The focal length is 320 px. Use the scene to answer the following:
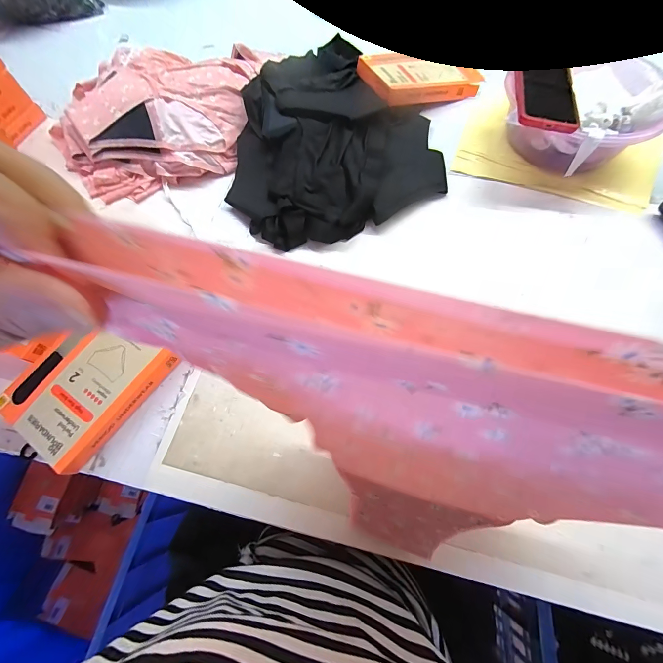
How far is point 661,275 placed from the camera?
17.40 inches

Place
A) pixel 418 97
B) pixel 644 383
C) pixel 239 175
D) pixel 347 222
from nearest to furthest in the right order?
pixel 644 383 → pixel 347 222 → pixel 239 175 → pixel 418 97

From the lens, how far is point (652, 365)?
0.238 feet

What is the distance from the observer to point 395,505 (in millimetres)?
250

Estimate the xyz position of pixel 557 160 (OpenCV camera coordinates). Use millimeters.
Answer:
(350, -265, 491)

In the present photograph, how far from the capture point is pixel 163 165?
51.5cm

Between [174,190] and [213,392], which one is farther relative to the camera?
[174,190]

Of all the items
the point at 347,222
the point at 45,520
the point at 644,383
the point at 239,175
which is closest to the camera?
the point at 644,383

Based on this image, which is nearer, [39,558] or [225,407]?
[225,407]

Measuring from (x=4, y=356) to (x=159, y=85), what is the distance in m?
0.476

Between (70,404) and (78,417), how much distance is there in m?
0.019

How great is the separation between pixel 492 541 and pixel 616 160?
59.5 centimetres

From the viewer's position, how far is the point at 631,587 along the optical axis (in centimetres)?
30.6

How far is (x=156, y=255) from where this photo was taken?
9.7 centimetres

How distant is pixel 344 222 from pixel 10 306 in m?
0.408

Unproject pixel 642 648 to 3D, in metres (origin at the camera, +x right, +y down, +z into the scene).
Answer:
(0.681, 0.694, 0.693)

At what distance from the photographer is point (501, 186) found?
0.511 metres

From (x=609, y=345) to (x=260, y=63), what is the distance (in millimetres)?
697

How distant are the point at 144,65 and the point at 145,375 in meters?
0.560

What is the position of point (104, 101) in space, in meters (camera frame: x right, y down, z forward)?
(-0.375, -0.381, 0.524)

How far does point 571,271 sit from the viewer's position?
0.451 meters

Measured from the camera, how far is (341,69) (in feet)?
1.930

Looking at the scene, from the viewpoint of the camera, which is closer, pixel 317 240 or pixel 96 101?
pixel 317 240
